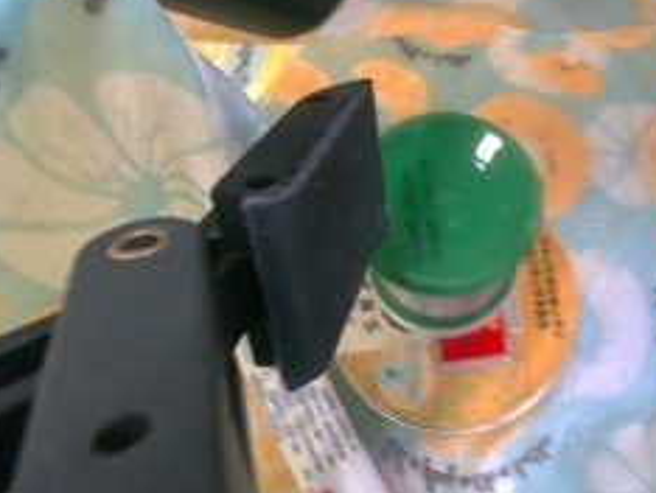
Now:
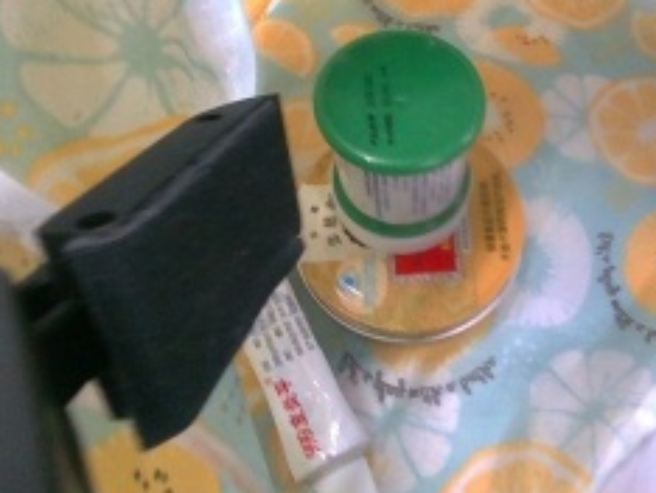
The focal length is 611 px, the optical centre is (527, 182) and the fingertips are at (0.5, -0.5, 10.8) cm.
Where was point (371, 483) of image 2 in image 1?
out of view
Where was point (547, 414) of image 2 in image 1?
out of view
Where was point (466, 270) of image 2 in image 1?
[518, 352]
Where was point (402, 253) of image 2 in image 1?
[447, 336]
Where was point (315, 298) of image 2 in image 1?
[356, 390]
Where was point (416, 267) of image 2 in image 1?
[463, 352]
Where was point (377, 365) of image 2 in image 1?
[424, 451]
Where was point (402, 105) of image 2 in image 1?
[447, 206]
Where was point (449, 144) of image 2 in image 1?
[504, 255]
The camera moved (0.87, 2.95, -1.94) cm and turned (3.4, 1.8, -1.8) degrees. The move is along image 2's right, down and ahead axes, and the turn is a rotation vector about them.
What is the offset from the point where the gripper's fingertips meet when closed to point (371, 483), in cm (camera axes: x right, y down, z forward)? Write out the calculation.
Same point in image 1: out of view, so can't triangulate
Depth by eye ≈ 16.0 cm
Right of the camera = (x − centre x) × depth / focal length = (371 − 527) × 16.0 / 611 = -4.1 cm
Down from the camera = (y − centre y) × depth / focal length = (483 − 182) × 16.0 / 611 = 7.9 cm
Offset = (right, down, depth) − fingertips = (-4.1, 7.9, 16.0) − (0.5, -0.5, 10.8) = (-4.6, 8.4, 5.2) cm
Between the fingers? no
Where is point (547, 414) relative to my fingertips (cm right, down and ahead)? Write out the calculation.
Same point in image 1: out of view, so can't triangulate
Depth by eye ≈ 18.6 cm
Right of the camera = (x − centre x) × depth / focal length = (547 − 527) × 18.6 / 611 = 0.6 cm
Down from the camera = (y − centre y) × depth / focal length = (414 − 182) × 18.6 / 611 = 7.1 cm
Offset = (right, down, depth) − fingertips = (0.6, 7.1, 18.6) − (0.5, -0.5, 10.8) = (0.1, 7.6, 7.8) cm
Between the fingers? no
